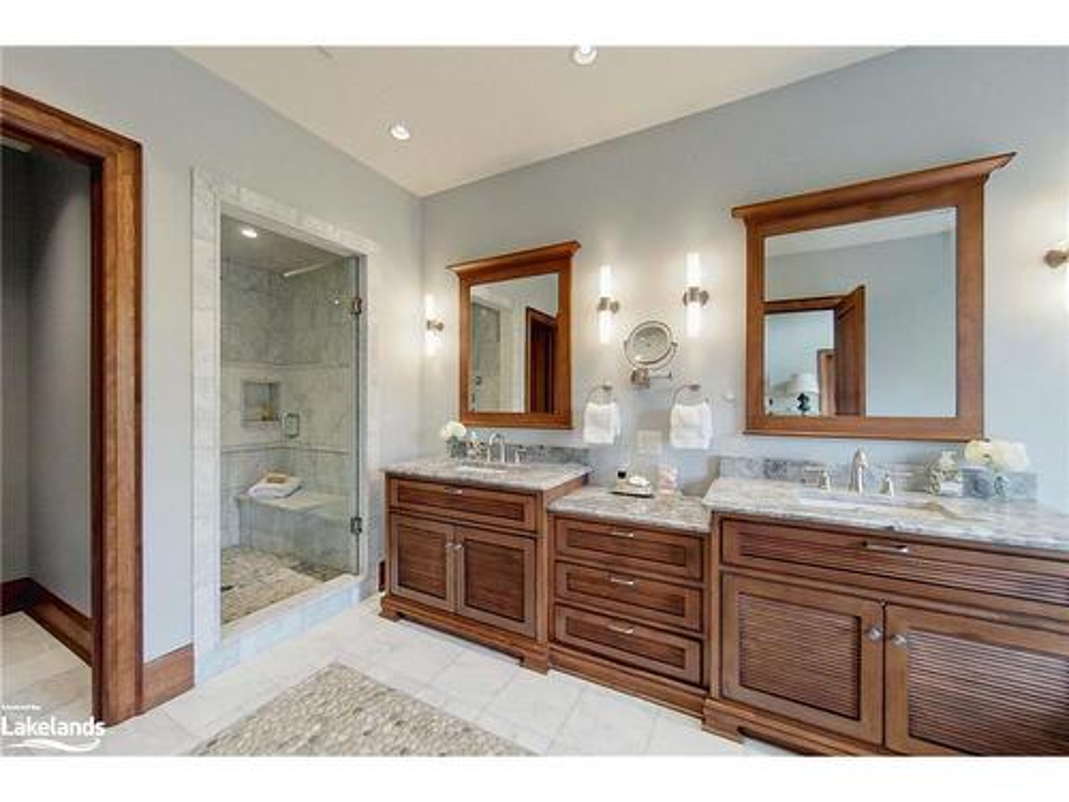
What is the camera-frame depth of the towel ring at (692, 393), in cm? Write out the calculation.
Opposite edges: (671, 402), (708, 397)
Real span across the line of sight ~ 19.7 cm
Span in the image = sqrt((708 - 671)**2 + (402 - 397)**2) = 37 px
Focal length ~ 410 px
Depth = focal length * real span / span in the image = 410 * 19.7 / 37 = 218.3 cm
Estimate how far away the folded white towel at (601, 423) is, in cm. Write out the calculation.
Opposite edges: (600, 403), (600, 445)
Real span across the line of sight ~ 23.6 cm
Span in the image = 445 - 403 = 42 px
Depth = focal length * real span / span in the image = 410 * 23.6 / 42 = 230.4 cm
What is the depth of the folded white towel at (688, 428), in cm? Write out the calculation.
Opposite edges: (693, 403), (693, 450)
Real span across the line of sight ~ 23.4 cm
Span in the image = 450 - 403 = 47 px
Depth = focal length * real span / span in the image = 410 * 23.4 / 47 = 204.1 cm
